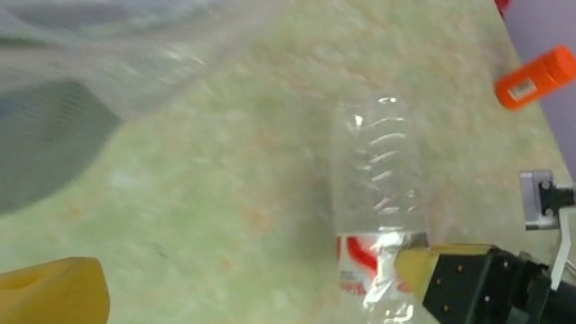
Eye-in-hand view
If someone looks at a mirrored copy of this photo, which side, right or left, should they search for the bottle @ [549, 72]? Left.
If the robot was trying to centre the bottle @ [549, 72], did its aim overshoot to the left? Yes.
